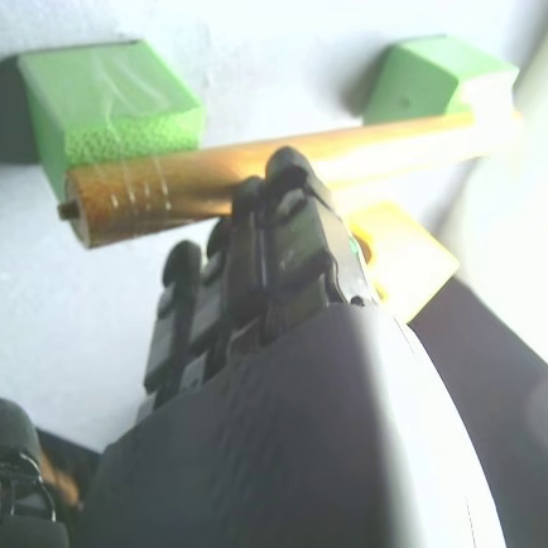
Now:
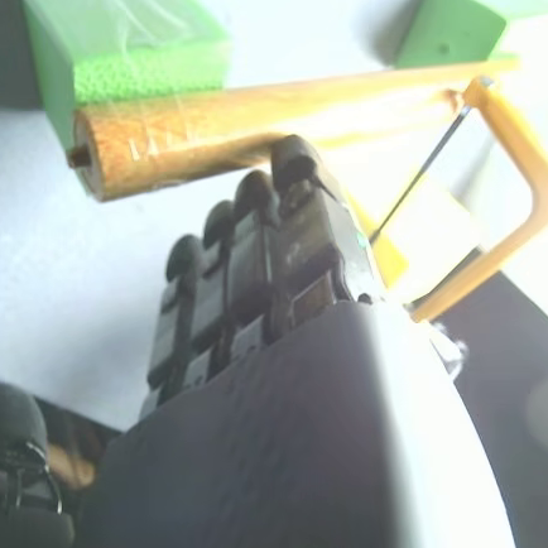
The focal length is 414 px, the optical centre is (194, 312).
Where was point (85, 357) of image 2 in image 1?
[77, 388]
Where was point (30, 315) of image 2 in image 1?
[25, 347]
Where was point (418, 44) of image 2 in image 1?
[383, 99]
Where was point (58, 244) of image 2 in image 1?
[53, 281]
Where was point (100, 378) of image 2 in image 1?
[92, 408]
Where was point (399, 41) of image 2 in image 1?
[366, 95]
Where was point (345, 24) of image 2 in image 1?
[314, 83]
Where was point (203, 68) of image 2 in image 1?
[177, 136]
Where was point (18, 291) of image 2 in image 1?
[14, 325]
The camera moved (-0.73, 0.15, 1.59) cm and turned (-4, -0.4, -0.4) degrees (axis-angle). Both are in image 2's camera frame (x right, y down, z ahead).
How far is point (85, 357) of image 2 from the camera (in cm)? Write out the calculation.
Match in image 1: (77, 388)
Lens distortion: small
Without the rotation = (77, 388) rotated by (4, 0.4, 0.4) degrees = (81, 358)
Parallax in x = 81 − 85 = -4 px, too small to triangulate
Estimated depth ≈ 36.3 cm
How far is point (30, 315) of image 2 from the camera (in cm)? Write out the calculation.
Match in image 1: (25, 347)
Lens distortion: small
Without the rotation = (25, 347) rotated by (4, 0.4, 0.4) degrees = (29, 317)
Parallax in y = 317 − 315 = 2 px, too small to triangulate
Estimated depth ≈ 29.0 cm
